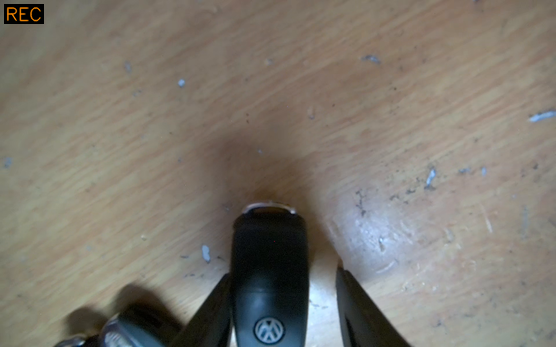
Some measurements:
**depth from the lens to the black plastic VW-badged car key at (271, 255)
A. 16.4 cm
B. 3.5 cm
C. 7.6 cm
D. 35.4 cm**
C. 7.6 cm

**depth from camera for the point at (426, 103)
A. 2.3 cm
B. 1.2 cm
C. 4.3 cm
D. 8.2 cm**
D. 8.2 cm

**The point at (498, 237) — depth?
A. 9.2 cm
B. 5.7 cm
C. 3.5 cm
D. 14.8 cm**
A. 9.2 cm

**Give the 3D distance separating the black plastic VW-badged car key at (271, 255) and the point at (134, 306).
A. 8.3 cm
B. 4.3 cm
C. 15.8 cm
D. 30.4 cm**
A. 8.3 cm

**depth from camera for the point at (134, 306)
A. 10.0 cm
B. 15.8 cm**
A. 10.0 cm

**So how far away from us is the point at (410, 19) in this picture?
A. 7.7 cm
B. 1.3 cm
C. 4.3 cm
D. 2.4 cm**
A. 7.7 cm

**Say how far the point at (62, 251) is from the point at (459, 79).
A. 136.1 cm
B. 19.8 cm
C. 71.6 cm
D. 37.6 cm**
B. 19.8 cm

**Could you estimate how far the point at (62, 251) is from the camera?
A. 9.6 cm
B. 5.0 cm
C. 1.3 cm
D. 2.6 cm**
A. 9.6 cm

